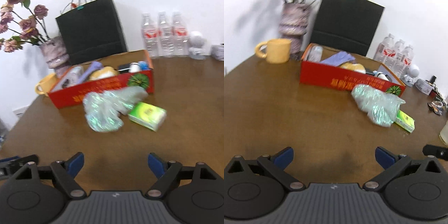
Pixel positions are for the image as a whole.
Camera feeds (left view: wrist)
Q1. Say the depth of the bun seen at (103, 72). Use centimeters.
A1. 41

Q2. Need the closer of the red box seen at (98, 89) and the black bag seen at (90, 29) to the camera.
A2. red box

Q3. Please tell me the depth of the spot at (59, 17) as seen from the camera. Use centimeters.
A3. 42

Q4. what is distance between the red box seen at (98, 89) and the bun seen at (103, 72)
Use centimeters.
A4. 8

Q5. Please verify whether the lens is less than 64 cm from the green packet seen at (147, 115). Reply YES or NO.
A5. YES

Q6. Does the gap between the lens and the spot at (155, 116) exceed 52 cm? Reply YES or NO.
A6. NO

